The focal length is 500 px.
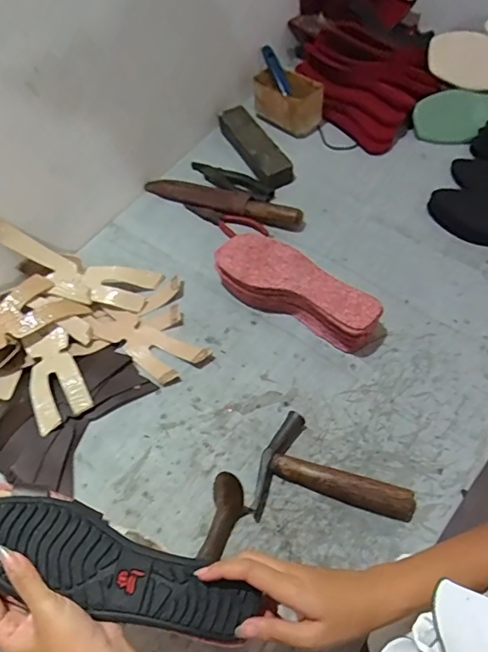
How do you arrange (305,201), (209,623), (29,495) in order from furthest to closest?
(305,201) → (29,495) → (209,623)

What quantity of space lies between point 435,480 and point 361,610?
279 mm

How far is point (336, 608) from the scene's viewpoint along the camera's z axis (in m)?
0.331

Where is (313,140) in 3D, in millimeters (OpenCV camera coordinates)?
(125, -322, 983)

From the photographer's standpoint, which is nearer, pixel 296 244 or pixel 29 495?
pixel 29 495

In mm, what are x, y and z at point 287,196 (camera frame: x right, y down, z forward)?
(71, -203, 879)

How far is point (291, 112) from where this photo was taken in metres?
0.947

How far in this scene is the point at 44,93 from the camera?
2.363 ft

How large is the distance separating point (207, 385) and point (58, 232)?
350mm

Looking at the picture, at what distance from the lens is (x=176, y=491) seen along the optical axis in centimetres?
58.9

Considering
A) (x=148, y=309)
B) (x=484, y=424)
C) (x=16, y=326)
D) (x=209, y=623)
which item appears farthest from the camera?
(x=148, y=309)

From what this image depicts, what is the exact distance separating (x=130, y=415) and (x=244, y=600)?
0.360 metres

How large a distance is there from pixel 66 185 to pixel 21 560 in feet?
2.029

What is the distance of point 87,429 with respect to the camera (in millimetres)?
648

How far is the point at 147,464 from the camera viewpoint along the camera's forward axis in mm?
614

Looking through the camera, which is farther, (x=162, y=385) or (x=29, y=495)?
(x=162, y=385)

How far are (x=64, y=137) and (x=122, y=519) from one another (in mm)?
554

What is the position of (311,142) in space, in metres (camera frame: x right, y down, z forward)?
(0.121, -0.317, 0.976)

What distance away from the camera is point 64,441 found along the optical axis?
626 mm

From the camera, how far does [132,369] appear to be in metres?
0.693

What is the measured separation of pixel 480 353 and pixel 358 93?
539 millimetres

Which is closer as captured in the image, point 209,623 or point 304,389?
point 209,623

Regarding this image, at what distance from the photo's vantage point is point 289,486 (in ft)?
1.911
